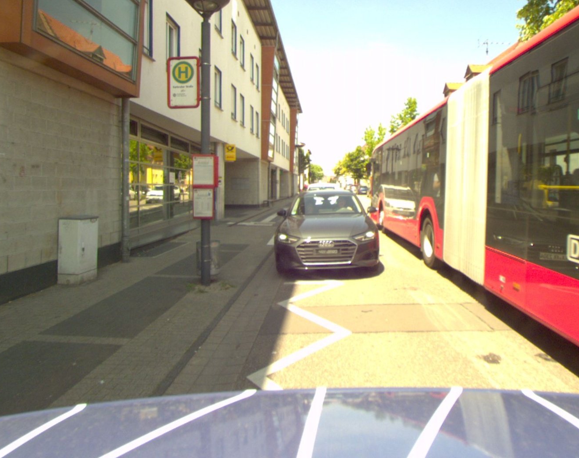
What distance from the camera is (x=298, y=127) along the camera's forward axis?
46.2 meters

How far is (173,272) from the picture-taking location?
25.8 feet

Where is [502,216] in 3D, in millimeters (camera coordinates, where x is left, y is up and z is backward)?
(-2279, 135, -4083)

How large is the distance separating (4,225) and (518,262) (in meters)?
5.93

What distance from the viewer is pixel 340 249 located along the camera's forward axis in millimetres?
6312

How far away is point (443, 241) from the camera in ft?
19.6

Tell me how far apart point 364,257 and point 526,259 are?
3.12 metres

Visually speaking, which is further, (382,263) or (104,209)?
(382,263)

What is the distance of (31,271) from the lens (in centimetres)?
581

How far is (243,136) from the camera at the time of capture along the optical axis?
19069 mm

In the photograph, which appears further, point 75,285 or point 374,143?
point 374,143

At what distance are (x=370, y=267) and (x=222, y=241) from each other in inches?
231

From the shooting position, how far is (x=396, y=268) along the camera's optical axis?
788cm

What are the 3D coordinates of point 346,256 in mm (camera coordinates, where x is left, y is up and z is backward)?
(-930, -410, -6300)

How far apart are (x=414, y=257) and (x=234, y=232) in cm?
609

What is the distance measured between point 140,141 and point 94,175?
5.14 m

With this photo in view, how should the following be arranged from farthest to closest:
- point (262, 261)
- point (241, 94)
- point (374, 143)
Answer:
point (374, 143), point (241, 94), point (262, 261)

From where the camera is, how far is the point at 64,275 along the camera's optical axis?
6.22 meters

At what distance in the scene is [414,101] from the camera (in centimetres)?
2552

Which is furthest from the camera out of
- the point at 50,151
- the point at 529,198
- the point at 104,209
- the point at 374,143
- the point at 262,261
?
the point at 374,143

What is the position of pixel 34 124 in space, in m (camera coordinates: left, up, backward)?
(3.44, 1.45, -5.67)

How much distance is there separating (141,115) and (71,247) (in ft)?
13.0

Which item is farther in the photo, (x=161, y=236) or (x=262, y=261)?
(x=161, y=236)
